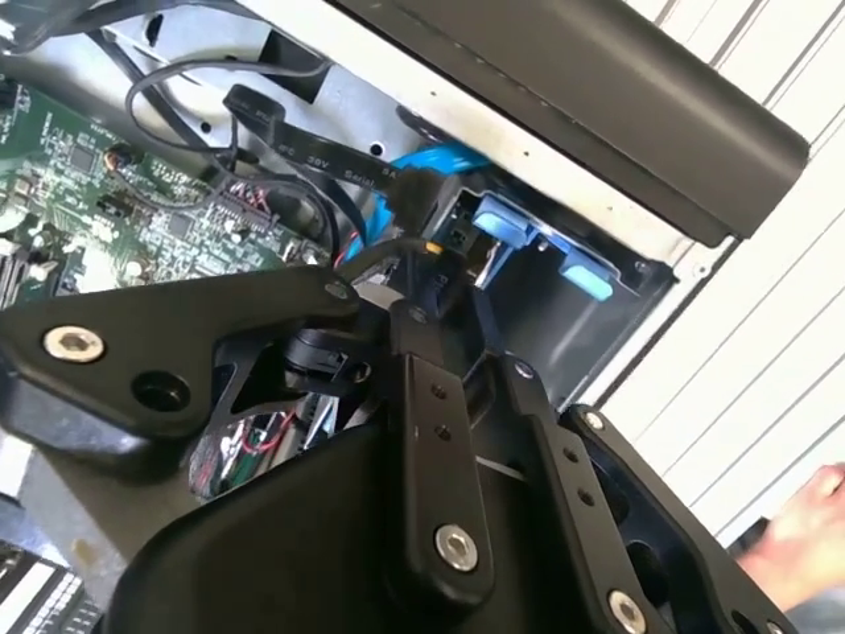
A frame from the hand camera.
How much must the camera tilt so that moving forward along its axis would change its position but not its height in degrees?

65°.

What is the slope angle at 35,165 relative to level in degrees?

3°.

